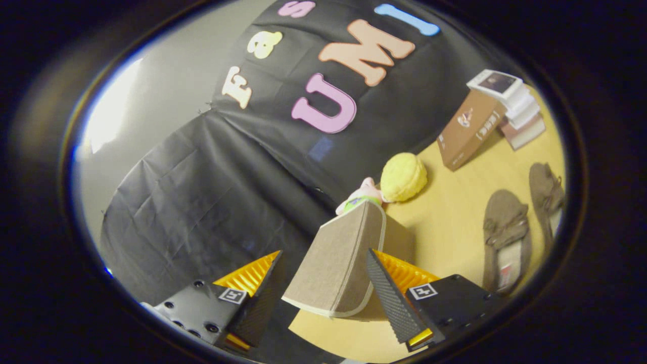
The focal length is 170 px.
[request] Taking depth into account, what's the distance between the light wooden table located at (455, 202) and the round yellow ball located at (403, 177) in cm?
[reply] 17.1
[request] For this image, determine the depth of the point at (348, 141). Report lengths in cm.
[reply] 82.0
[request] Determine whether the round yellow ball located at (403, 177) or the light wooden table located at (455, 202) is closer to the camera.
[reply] light wooden table
